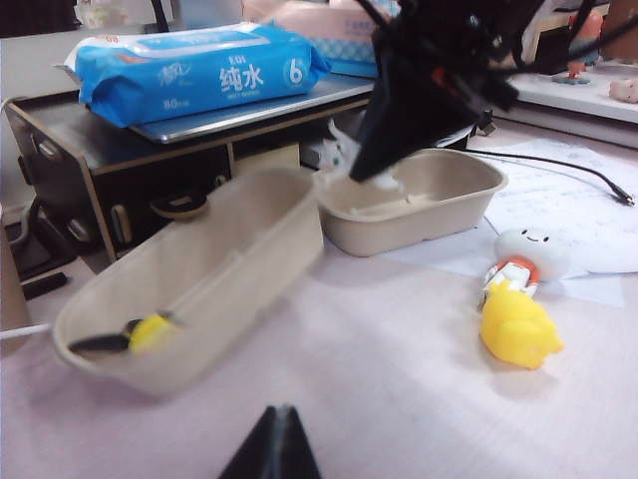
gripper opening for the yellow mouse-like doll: 48 mm.
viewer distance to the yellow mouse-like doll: 270 mm.
